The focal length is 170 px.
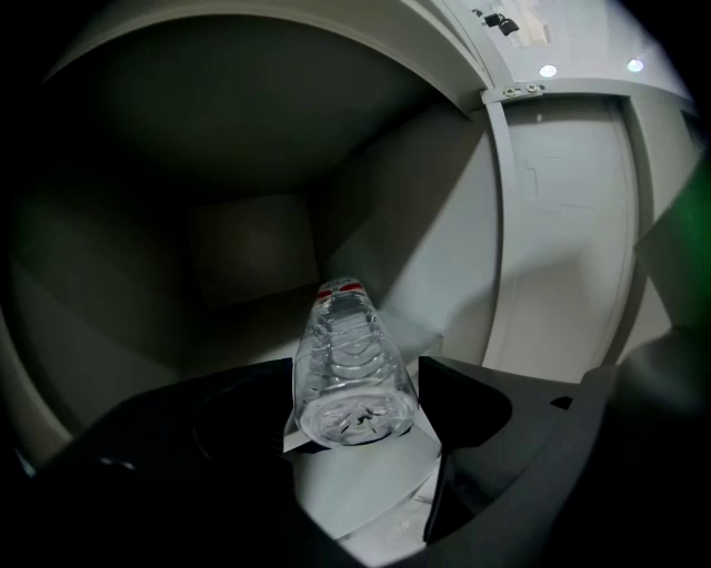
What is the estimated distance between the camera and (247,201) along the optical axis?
1.052ft

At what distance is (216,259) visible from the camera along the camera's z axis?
1.037 feet

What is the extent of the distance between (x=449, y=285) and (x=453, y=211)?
6.6 centimetres

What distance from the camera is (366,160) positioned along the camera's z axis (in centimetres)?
19.2

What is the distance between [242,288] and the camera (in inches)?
14.18

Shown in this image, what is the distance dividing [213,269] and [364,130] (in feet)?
1.314

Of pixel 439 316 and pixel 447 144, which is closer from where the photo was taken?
pixel 447 144

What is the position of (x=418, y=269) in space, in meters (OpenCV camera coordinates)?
(0.066, -0.013, 0.171)

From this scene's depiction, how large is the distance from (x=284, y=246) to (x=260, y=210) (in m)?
0.105

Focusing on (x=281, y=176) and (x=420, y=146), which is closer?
(x=420, y=146)

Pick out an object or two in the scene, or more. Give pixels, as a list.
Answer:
- clear plastic bottle (353,367)

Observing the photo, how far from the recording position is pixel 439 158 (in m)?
0.117

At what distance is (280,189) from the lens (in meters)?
0.310

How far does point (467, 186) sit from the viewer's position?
0.348 ft

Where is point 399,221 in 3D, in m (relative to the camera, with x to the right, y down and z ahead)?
(0.048, -0.067, 0.176)

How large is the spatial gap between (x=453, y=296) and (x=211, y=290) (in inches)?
18.28

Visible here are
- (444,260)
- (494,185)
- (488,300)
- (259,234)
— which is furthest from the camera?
(259,234)

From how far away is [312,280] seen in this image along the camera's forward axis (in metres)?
0.445
